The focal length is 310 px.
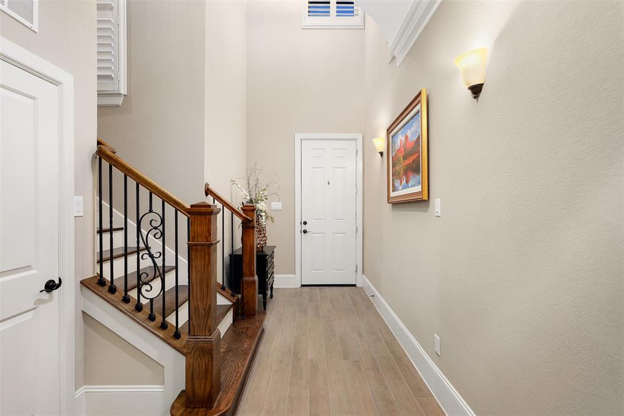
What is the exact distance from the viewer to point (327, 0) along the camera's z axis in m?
4.84

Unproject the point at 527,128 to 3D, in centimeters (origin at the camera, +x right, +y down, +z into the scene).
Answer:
(82, -30, 118)

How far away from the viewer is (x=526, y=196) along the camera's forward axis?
1.18 meters

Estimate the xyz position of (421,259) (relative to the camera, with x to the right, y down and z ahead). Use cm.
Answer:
(82, 38, 232)

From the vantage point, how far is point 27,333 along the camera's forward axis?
1.50 metres

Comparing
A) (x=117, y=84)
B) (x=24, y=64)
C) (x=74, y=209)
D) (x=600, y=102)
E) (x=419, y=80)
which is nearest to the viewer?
(x=600, y=102)

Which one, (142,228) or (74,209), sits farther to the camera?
(142,228)

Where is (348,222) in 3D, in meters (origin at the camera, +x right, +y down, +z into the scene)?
(0.57, 0.22, 4.87)

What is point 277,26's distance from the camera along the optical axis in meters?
4.83

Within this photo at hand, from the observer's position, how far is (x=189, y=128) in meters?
2.91

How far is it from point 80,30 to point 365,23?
4.14m

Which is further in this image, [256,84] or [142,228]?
[256,84]

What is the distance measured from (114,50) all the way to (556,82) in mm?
3314

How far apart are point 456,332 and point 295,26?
482 centimetres

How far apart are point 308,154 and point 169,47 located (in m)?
2.39

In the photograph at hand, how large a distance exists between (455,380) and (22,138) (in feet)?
8.34

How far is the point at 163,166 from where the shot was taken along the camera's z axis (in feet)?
9.54

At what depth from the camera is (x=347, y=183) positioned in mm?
4867

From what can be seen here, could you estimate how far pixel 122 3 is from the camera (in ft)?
9.28

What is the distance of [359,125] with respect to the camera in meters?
4.84

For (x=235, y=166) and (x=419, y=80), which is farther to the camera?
(x=235, y=166)

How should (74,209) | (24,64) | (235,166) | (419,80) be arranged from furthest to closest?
(235,166), (419,80), (74,209), (24,64)

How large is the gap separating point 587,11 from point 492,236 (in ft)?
2.82
